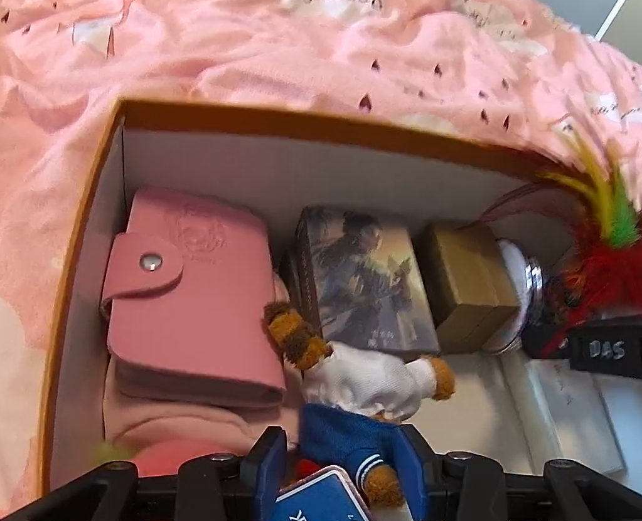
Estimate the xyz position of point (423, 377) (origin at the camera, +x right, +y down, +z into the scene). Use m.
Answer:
(0.043, 0.049, 0.190)

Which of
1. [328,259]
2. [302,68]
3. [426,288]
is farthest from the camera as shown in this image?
[302,68]

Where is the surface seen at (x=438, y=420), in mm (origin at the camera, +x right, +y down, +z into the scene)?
(67, 90, 251)

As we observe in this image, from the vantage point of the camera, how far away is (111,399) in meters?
0.169

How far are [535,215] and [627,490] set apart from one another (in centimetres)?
22.4

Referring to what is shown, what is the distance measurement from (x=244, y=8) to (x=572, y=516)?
21.42 inches

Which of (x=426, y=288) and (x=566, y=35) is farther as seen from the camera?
(x=566, y=35)

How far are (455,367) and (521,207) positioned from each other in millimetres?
107

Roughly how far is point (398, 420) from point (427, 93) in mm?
347

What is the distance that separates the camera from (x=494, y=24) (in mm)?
733

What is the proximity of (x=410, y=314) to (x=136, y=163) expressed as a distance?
0.493ft

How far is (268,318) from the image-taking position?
7.65 inches

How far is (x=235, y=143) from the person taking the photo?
21.2 centimetres

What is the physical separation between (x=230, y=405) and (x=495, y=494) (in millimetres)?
128

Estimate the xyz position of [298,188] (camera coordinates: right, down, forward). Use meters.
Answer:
(-0.012, -0.037, 0.240)

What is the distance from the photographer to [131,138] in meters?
0.197

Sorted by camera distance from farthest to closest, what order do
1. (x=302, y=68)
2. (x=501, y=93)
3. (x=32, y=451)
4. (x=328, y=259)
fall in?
1. (x=501, y=93)
2. (x=302, y=68)
3. (x=328, y=259)
4. (x=32, y=451)

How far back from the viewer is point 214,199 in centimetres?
23.5

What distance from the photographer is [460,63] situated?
53.1cm

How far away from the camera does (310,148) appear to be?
0.220 metres

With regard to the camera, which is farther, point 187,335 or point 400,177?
point 400,177

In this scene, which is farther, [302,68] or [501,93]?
[501,93]

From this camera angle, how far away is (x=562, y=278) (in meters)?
0.262
